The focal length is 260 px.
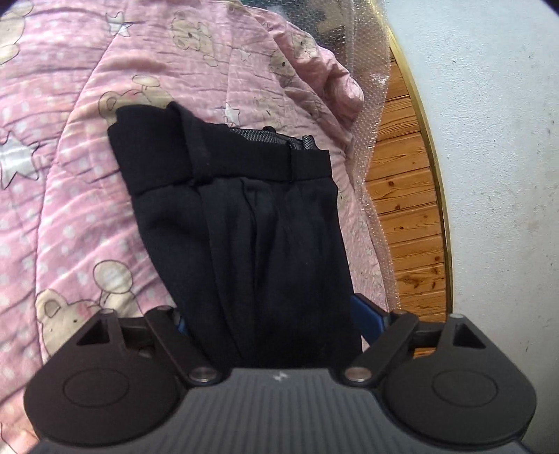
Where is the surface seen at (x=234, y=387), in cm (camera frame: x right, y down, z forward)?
(-1.1, 3.6, 5.4)

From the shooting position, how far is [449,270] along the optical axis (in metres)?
0.633

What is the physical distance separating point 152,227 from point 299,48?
1.317ft

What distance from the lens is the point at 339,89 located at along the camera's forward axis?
427 mm

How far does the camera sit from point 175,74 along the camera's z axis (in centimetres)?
15.5

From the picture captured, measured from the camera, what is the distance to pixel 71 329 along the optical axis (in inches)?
2.92

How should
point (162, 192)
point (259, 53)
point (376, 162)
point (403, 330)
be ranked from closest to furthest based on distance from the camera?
point (403, 330) < point (162, 192) < point (259, 53) < point (376, 162)

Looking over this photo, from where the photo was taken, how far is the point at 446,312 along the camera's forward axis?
69.4 centimetres

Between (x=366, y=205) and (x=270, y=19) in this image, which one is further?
(x=366, y=205)

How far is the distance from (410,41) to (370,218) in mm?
474

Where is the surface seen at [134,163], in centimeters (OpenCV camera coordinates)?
(-7.6, -3.7, 11.5)

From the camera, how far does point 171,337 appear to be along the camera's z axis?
0.245ft

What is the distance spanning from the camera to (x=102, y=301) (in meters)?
0.091

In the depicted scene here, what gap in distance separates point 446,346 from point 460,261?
0.712m

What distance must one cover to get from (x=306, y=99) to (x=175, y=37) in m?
0.288

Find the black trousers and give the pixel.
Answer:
(245, 227)

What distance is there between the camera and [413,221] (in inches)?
24.56

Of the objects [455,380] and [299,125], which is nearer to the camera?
[455,380]
